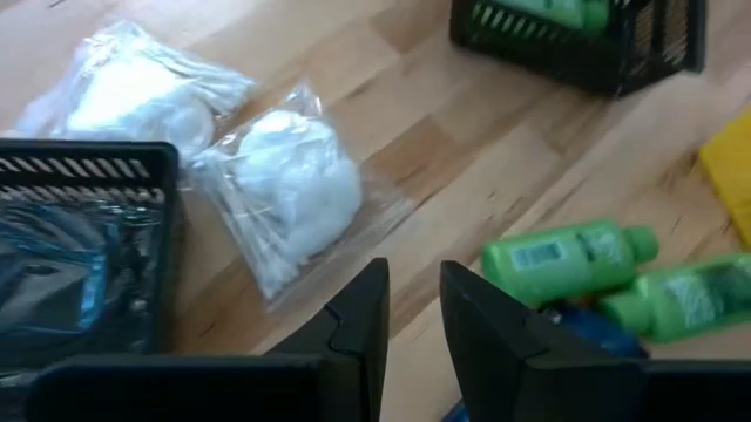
If this image were spun half a turn, would the gripper appear left of the green bottle located at (572, 261)?
no

Suppose an object were set at the exact midpoint of the green bottle located at (572, 261) and the white packet located at (309, 210). Would it show up right of the green bottle located at (572, 261) in the image?
no

Using clock directions with 12 straight ahead, is the black basket located at (55, 171) nearer 3 o'clock or 9 o'clock for someone behind the camera facing the same way?
9 o'clock

